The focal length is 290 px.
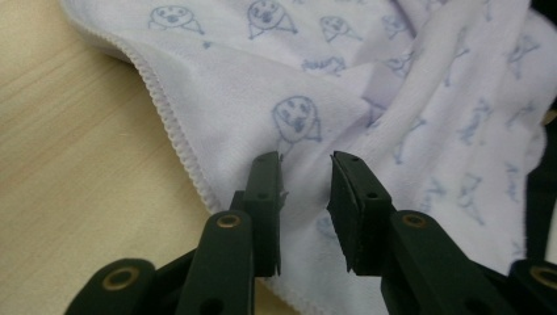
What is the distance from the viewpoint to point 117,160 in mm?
113

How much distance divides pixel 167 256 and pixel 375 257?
7.2 cm

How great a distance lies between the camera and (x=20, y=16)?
0.423 feet

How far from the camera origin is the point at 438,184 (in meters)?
0.132

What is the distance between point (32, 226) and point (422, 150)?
160 mm

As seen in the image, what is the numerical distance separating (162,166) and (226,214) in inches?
2.28

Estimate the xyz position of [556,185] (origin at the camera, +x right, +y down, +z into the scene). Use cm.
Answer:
(23.4, 2.4, 23.7)

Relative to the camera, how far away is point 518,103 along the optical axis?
18.3cm

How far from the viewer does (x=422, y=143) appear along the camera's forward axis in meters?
0.138

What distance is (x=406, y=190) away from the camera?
0.122 m

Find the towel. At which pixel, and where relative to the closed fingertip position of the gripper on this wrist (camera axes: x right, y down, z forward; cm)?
(407, 99), offset (5.9, -3.8, 3.9)

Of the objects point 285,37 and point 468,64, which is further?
point 468,64

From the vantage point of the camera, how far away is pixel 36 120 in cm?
11.1

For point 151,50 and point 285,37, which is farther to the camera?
point 285,37

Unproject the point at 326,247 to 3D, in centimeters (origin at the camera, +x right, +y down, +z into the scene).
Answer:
(1.6, 3.0, 9.5)

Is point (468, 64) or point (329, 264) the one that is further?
point (468, 64)

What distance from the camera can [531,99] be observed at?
0.186 metres

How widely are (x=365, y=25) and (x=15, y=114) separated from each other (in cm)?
18.5
